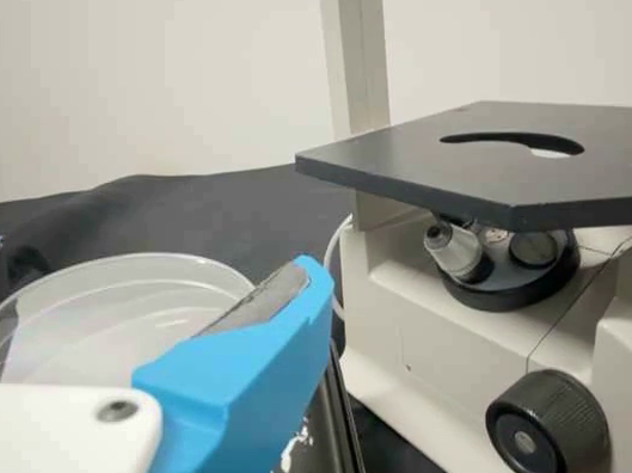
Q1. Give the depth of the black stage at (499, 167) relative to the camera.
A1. ~250 millimetres

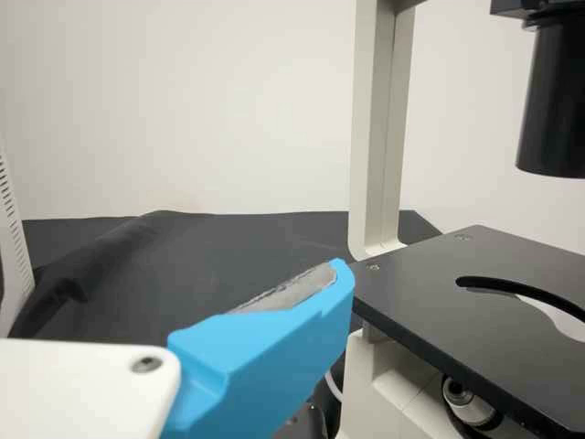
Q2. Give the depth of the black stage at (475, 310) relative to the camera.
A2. ~239 millimetres

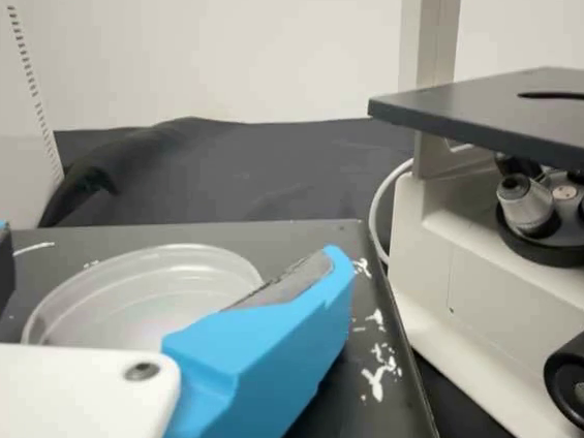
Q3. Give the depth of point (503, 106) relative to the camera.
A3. ~250 millimetres

